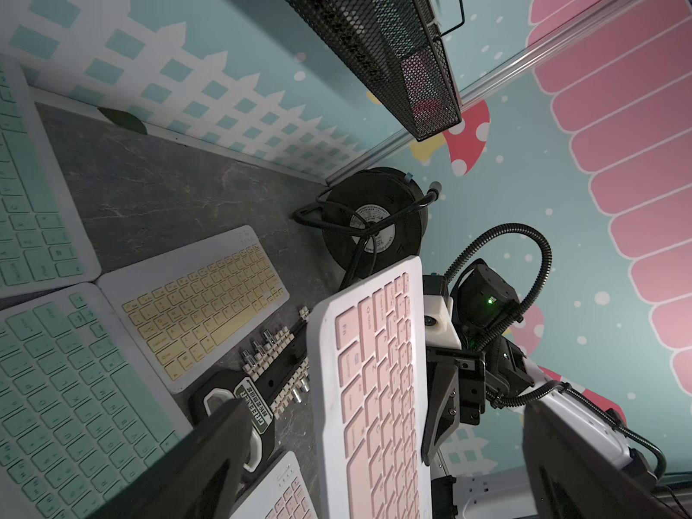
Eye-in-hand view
the pink-keyed keypad located at column 373, row 336 distance (gripper tips) ... 5.5cm
